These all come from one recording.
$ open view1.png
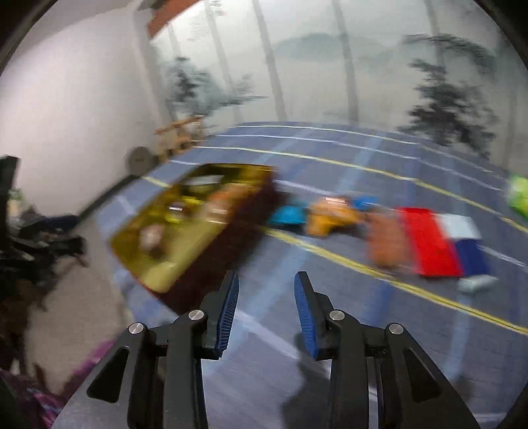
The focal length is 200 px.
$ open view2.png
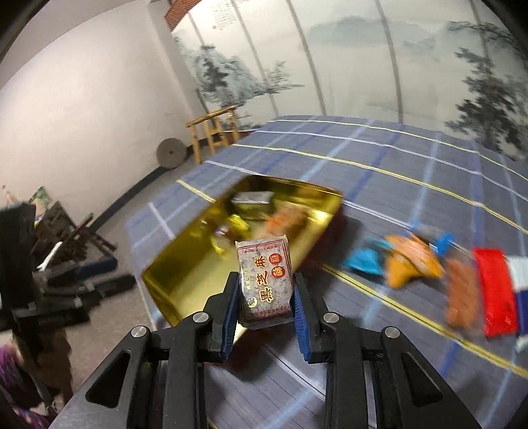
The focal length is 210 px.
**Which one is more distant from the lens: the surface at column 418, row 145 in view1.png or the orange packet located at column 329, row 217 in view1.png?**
Looking at the surface at column 418, row 145 in view1.png and the orange packet located at column 329, row 217 in view1.png, the one further back is the surface at column 418, row 145 in view1.png.

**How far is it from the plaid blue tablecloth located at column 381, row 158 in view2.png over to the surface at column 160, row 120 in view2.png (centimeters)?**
The estimated distance from the surface at column 160, row 120 in view2.png to the plaid blue tablecloth located at column 381, row 158 in view2.png is 314.7 cm.

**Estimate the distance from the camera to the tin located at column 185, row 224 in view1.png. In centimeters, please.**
Relative to the camera, the tin located at column 185, row 224 in view1.png sits at a depth of 30.8 cm.

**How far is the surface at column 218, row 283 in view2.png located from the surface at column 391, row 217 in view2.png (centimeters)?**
Straight-line distance, the surface at column 218, row 283 in view2.png to the surface at column 391, row 217 in view2.png: 24.6 cm.

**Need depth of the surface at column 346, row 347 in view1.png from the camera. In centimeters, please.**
Along the camera's viewing axis, the surface at column 346, row 347 in view1.png is 5.9 cm out.

